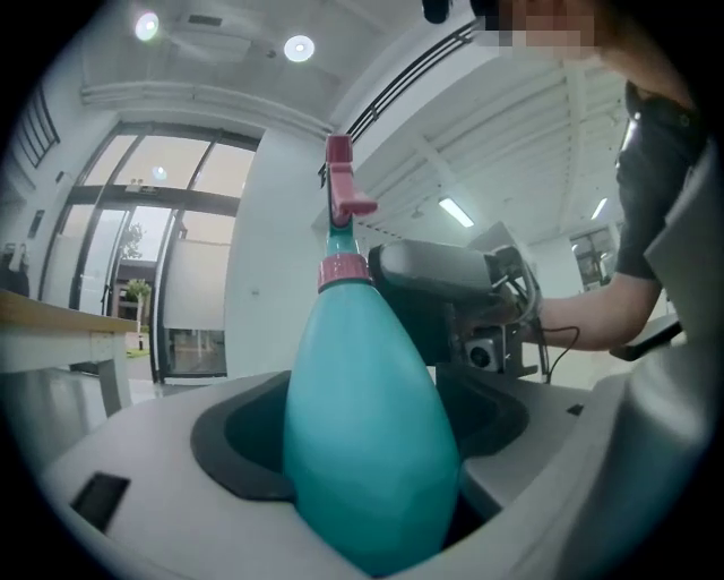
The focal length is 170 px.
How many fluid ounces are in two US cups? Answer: There are 16 US fluid ounces in two US cups.
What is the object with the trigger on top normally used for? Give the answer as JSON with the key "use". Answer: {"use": "spraying liquid, such as water or a cleaning solution"}
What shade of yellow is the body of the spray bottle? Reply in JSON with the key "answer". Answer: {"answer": "The body of the spray bottle isn't yellow; it is teal."}
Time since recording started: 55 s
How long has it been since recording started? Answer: It has been 55 seconds since recording started.
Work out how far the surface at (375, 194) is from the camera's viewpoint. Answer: approximately 199.6 centimeters
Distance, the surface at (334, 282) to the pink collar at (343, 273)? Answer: approximately 0.6 centimeters
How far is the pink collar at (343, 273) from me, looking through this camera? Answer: approximately 8.2 centimeters
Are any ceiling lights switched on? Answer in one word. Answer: Yes
